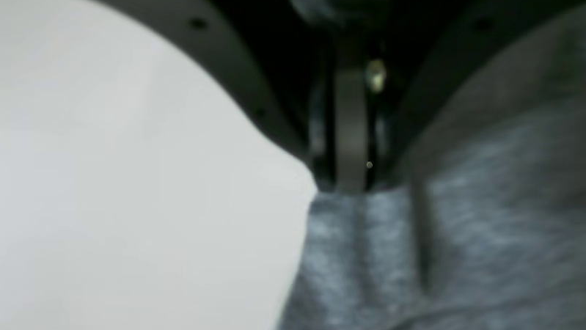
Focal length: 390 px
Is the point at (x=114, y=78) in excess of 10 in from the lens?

No.

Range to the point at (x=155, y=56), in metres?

0.111 m.

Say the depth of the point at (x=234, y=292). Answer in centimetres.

11.4 cm.

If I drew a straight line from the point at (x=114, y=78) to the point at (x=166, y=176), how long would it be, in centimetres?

2.9 cm.

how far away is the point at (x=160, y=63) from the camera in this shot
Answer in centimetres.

11.2 cm.

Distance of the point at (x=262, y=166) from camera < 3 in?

No.

